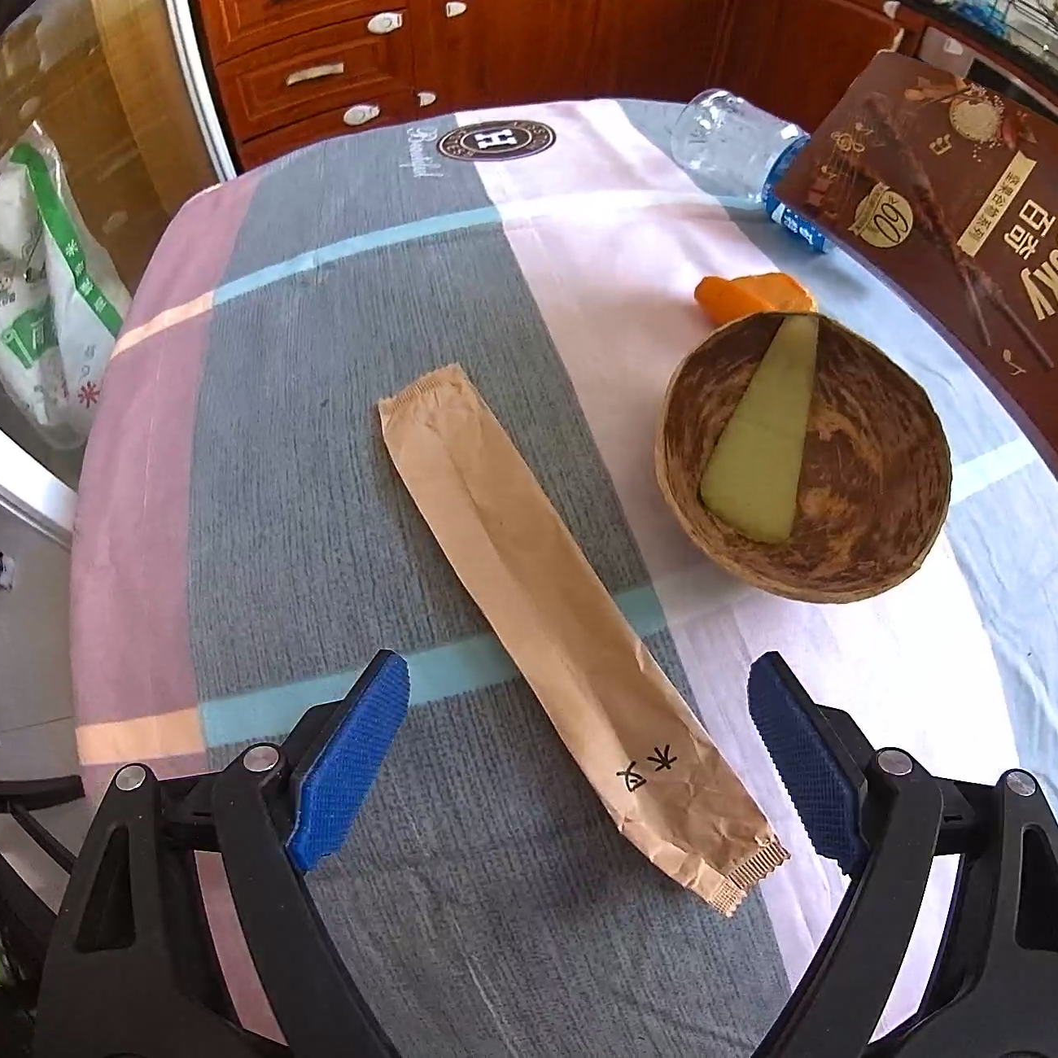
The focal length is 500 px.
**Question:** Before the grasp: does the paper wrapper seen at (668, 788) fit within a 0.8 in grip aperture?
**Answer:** no

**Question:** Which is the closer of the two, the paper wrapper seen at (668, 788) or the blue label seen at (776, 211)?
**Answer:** paper wrapper

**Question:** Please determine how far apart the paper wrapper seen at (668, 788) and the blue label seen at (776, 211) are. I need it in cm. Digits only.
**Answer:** 28.6

